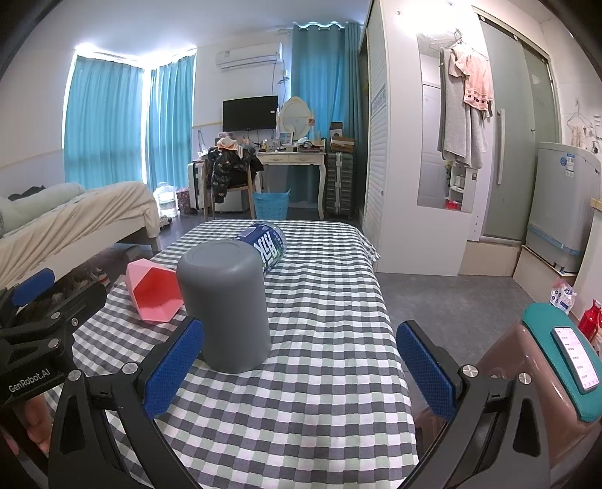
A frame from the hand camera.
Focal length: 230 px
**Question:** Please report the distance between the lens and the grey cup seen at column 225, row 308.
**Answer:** Approx. 0.15 m

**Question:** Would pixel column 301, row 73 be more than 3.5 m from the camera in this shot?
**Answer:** No

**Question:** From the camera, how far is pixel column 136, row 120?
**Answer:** Approx. 2.46 m

